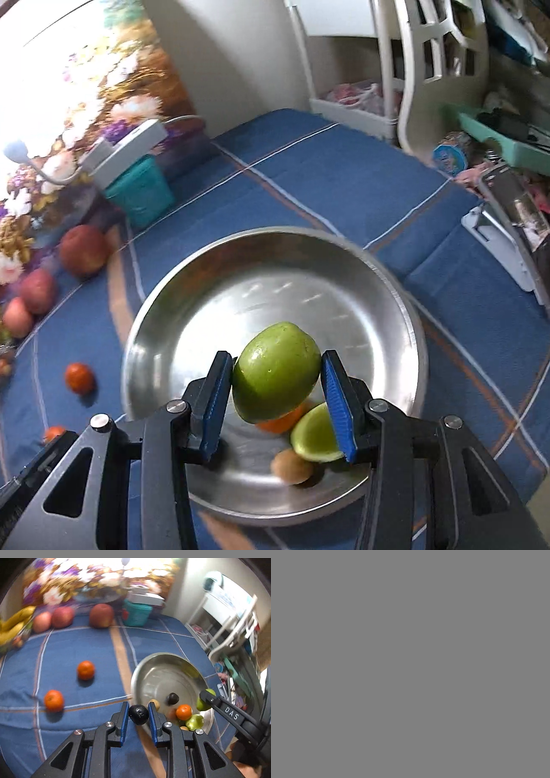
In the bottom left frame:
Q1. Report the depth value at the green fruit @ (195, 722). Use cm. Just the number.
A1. 18.2

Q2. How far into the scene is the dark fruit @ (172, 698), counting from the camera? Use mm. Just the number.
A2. 215

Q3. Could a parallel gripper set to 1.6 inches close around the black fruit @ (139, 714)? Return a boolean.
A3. true

